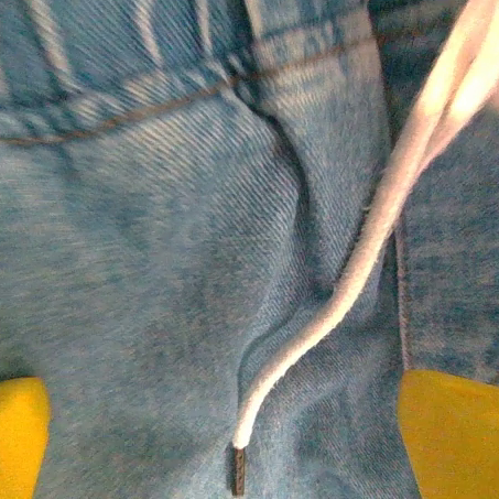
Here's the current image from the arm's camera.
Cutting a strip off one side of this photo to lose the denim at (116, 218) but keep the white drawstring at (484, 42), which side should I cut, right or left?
Left

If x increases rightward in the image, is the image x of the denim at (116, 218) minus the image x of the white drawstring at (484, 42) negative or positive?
Negative

